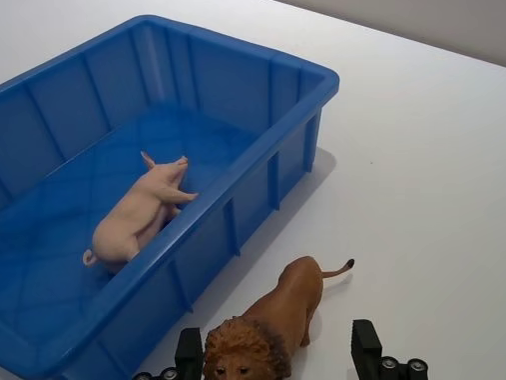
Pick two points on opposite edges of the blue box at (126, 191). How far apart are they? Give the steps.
True span: about 17.9 cm
Opposite edges: (3, 84), (219, 272)
Apparent span = sqrt((219 - 3)^2 + (272 - 84)^2) = 286 px
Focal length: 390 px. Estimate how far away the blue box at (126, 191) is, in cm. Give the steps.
Distance = focal length * true span / apparent span = 390 * 17.9 / 286 = 24.4 cm
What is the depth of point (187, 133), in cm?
32.5
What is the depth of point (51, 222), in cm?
26.6
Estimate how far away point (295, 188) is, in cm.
29.0
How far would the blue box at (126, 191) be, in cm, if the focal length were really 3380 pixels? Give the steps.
Distance = focal length * true span / apparent span = 3380 * 17.9 / 286 = 211.5 cm
